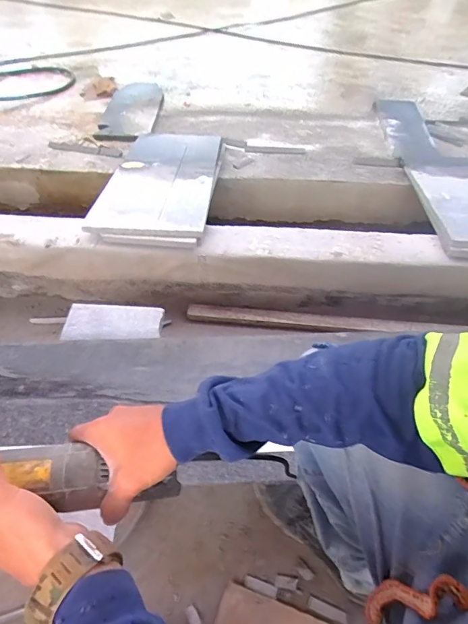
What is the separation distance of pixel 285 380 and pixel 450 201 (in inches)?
37.27

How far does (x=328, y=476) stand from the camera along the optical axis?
0.42 m

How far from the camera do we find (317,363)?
0.36m

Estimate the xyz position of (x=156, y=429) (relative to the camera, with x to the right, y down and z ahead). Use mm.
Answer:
(-68, 103, 356)

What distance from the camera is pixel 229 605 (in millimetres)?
699

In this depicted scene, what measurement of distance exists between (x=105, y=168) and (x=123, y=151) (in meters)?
0.09

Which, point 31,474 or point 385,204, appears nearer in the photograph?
point 31,474

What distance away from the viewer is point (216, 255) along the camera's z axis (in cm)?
97.8

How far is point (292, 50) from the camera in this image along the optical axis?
1892 mm

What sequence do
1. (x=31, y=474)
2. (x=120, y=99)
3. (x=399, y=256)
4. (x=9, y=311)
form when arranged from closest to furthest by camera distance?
(x=31, y=474), (x=399, y=256), (x=9, y=311), (x=120, y=99)

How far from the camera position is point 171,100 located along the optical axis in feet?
5.22

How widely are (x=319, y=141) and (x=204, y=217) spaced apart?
621 mm

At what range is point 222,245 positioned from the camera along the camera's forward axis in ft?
3.28

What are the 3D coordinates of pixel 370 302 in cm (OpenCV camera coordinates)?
(36.7, -2.4, 108.9)

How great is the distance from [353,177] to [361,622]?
3.667ft

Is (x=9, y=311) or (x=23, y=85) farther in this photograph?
(x=23, y=85)

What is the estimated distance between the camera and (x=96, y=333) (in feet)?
2.65

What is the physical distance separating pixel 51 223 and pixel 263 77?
1.17 m

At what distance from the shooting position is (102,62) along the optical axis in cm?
181.3

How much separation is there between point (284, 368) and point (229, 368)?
0.39 m

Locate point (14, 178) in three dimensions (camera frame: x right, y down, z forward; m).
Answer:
(-0.698, -0.426, 1.288)

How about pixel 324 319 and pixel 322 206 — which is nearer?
pixel 324 319

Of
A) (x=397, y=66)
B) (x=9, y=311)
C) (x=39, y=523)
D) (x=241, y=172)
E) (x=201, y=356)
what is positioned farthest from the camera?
(x=397, y=66)
